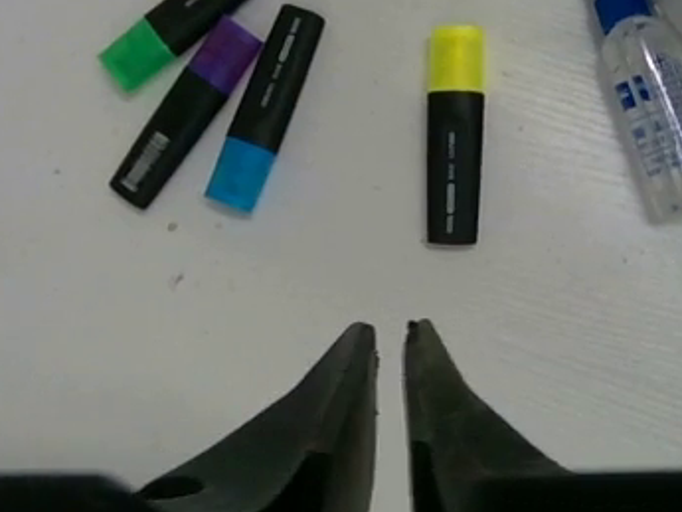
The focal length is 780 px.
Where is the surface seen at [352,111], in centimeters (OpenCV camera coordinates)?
(0.6, -7.2, 38.8)

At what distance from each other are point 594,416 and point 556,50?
17.6 cm

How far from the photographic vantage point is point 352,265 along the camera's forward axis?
38.6 centimetres

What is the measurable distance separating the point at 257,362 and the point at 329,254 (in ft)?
0.211

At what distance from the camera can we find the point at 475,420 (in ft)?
0.313

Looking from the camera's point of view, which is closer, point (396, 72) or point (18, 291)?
point (396, 72)

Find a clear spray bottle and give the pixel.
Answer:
[655, 113]

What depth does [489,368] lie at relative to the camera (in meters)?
0.371

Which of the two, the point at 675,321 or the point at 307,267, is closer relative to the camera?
the point at 675,321

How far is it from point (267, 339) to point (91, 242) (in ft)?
0.345

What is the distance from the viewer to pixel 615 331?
1.178ft

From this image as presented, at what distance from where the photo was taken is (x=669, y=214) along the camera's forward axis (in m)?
0.356

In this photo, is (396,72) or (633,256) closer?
(633,256)

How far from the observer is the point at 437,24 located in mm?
381

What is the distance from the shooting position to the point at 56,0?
42.3 centimetres

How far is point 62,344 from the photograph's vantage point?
41.6 cm

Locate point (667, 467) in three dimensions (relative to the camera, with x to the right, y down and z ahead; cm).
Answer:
(15.3, 10.0, 35.6)

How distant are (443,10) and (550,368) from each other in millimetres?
182
